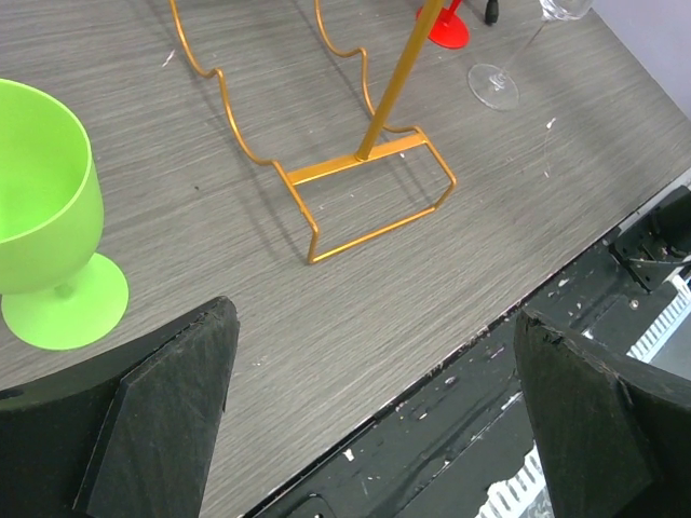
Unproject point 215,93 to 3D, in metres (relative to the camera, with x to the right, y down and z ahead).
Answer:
(-0.122, -0.157, 0.453)

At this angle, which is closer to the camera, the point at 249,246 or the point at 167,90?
the point at 249,246

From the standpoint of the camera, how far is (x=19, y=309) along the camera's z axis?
0.33m

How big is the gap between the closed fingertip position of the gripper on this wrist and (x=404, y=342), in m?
0.26

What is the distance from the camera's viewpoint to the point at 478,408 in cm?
38.9

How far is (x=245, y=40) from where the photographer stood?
0.49 meters

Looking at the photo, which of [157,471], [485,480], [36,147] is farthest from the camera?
[485,480]

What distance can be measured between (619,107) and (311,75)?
1.497 feet

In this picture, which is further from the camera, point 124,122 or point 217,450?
point 124,122

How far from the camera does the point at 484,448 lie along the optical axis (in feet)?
1.23

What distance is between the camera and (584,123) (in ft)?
1.97

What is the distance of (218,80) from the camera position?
0.43 meters

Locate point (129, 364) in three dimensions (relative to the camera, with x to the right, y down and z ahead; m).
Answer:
(-0.043, 0.021, 0.096)

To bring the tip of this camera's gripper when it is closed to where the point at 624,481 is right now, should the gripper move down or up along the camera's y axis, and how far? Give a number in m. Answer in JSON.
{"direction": "down", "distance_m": 0.021}

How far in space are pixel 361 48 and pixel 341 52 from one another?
23mm

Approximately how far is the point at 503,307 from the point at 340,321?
0.17 meters

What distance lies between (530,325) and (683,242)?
19.98 inches

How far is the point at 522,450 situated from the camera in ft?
1.25

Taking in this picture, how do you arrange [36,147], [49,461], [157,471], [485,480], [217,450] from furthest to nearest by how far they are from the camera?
[485,480] > [217,450] > [36,147] > [157,471] > [49,461]

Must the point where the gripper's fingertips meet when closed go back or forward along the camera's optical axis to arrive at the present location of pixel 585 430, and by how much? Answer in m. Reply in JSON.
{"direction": "back", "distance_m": 0.056}

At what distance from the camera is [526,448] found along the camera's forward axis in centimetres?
38.4

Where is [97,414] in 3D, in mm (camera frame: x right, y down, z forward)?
(-40, 25, 78)

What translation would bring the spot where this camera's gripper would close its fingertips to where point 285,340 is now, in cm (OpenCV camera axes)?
(-5.7, 4.5, 22.3)

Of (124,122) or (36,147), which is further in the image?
(124,122)

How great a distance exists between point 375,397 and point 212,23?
40.3cm

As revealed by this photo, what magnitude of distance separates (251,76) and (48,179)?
0.26m

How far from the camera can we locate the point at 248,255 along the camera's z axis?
39.4 centimetres
